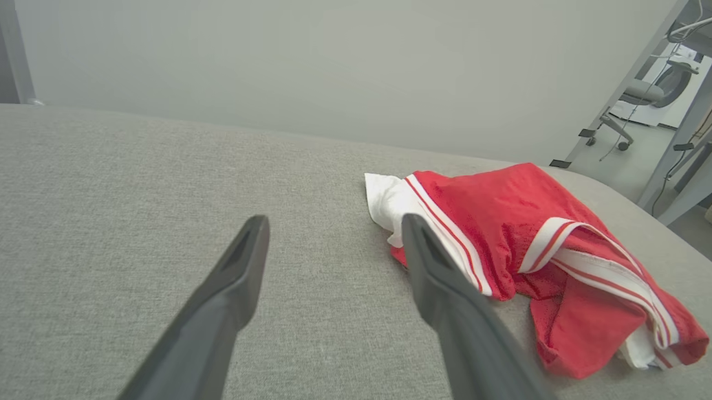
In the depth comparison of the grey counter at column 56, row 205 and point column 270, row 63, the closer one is the grey counter at column 56, row 205.
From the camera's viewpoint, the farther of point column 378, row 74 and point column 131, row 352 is point column 378, row 74.
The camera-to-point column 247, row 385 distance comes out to 17.5 cm.
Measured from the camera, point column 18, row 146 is 26.5 cm away.
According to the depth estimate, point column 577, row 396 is 24.2 cm from the camera.
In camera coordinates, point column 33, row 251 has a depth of 19.0 cm.
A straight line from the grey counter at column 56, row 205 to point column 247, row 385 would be 19.5 cm long.
